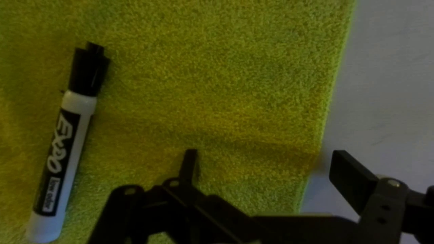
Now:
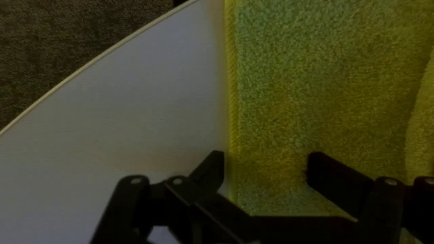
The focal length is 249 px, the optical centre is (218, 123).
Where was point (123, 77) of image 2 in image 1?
out of view
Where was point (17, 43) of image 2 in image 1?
out of view
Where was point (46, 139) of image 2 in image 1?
out of view
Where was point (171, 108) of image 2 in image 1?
out of view
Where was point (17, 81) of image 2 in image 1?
out of view
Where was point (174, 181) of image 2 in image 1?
on the gripper
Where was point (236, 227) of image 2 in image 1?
on the gripper
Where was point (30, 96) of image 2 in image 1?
out of view
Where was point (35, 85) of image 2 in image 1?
out of view
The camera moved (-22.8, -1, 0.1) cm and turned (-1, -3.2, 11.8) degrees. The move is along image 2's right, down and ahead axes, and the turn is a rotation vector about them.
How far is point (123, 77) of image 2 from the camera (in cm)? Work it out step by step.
In image 1: out of view, so can't triangulate
Estimated depth ≈ 15.3 cm
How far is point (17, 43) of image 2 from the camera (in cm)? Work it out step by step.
In image 1: out of view, so can't triangulate
Estimated depth ≈ 86.3 cm
